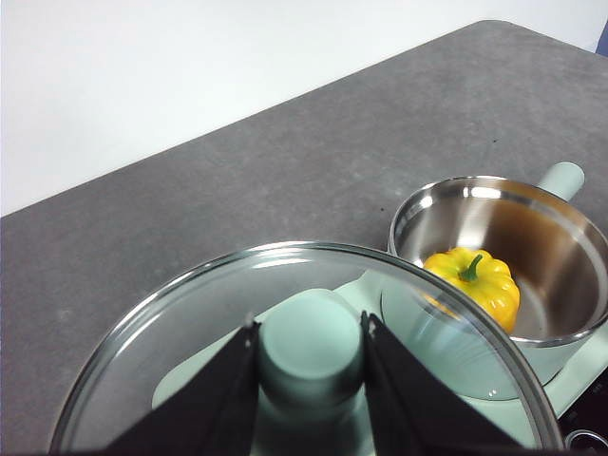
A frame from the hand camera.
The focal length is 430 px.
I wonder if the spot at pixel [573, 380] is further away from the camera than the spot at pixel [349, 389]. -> yes
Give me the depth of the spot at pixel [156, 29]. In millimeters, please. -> about 533 mm
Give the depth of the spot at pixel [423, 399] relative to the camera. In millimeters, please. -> about 79 mm
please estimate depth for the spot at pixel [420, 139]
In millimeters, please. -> about 637 mm
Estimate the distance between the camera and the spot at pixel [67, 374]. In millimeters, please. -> about 405 mm
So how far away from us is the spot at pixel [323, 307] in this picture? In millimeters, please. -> about 119 mm
